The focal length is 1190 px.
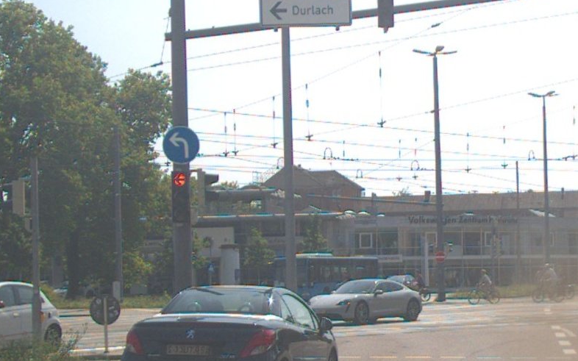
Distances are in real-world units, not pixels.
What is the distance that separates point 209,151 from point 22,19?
6662 cm

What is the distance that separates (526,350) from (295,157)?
6675 mm

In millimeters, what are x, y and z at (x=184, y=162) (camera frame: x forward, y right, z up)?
(19885, -1686, 270)

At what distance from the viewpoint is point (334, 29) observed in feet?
65.0

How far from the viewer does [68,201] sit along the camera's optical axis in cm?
8018

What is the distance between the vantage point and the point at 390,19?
772 inches

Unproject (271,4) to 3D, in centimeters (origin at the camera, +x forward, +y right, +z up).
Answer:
(1988, -26, 273)

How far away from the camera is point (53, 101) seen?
79.5 m

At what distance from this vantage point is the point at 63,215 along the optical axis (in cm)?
8044

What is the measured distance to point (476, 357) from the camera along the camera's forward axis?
23.0m

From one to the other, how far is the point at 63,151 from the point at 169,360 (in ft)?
228

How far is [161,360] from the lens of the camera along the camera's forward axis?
12193 millimetres

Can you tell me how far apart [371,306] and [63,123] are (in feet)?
150

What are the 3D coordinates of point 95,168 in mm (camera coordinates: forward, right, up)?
(82228, -12857, 718)

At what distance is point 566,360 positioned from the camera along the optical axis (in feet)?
71.7

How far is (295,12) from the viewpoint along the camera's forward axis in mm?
19834
